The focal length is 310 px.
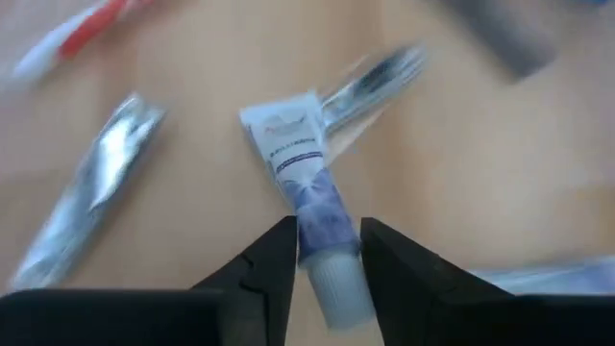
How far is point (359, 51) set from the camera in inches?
6.39

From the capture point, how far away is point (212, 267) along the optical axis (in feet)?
0.418

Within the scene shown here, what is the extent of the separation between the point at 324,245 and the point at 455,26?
15.3 centimetres

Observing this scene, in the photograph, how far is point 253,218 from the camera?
134 millimetres

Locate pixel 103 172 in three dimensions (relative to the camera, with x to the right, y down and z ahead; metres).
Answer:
(-0.079, 0.000, 0.121)

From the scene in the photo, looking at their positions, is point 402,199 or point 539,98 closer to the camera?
point 402,199

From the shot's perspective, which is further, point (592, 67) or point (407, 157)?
point (592, 67)

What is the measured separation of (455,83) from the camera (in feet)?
0.542

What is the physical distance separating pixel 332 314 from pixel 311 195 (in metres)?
0.039

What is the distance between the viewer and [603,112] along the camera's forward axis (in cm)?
17.3

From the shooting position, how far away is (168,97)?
143 millimetres

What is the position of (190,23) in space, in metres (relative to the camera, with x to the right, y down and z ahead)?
(-0.057, -0.075, 0.154)

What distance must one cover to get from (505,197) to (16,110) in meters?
0.227

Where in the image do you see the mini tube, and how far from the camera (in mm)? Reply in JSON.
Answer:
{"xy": [312, 196], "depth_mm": 109}

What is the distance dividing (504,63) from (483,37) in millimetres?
19

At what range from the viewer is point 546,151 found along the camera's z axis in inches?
6.37

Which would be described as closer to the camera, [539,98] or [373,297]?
[373,297]

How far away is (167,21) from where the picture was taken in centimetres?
15.3
